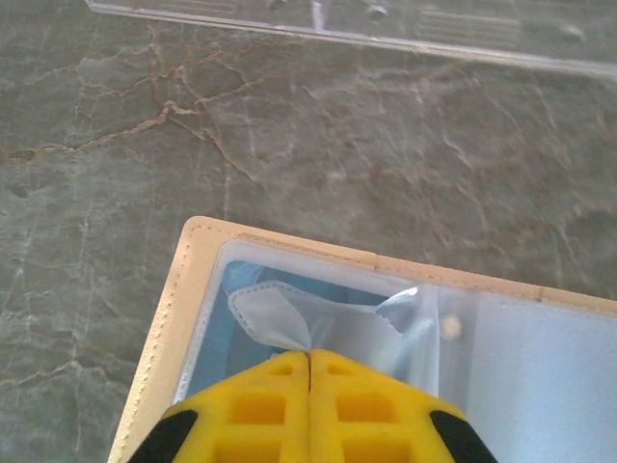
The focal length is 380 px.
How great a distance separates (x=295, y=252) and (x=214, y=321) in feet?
0.105

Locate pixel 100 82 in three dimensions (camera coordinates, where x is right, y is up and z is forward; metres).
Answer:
(-0.081, 0.056, 0.143)

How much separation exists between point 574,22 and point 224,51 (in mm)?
117

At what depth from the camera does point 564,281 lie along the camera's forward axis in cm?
10.1

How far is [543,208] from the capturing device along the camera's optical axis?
0.349 feet

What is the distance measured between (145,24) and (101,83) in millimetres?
29

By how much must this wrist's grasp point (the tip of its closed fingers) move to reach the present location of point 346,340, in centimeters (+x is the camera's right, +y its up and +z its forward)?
(0.9, 0.4, 1.1)

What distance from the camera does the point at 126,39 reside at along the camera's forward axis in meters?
0.147

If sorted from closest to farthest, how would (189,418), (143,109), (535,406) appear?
(189,418) → (535,406) → (143,109)

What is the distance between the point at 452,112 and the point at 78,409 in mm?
146

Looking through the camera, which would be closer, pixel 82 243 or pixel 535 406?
pixel 535 406

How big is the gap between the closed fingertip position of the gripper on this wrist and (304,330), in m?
0.015

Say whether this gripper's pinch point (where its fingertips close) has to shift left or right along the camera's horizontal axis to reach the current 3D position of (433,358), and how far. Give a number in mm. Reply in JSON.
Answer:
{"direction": "right", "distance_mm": 32}

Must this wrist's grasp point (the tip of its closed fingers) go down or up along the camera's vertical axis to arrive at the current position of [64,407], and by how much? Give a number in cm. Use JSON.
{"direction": "down", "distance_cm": 1.9}

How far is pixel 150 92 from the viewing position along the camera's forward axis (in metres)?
0.138

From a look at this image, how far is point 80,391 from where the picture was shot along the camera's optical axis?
0.114m

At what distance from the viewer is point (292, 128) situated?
12.5 centimetres

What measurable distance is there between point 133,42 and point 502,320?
0.161 metres

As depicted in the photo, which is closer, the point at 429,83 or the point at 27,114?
the point at 429,83

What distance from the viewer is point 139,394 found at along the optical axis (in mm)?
111

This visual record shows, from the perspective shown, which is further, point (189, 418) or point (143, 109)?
point (143, 109)

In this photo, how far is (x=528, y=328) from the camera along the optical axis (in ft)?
0.325

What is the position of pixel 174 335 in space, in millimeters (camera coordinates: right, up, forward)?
(-41, -32, 113)

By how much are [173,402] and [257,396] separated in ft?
0.170

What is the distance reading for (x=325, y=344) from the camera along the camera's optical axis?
105mm

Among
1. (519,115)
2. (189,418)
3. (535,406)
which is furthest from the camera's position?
(519,115)

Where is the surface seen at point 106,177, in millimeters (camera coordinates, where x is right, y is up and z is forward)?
(-72, 18, 132)
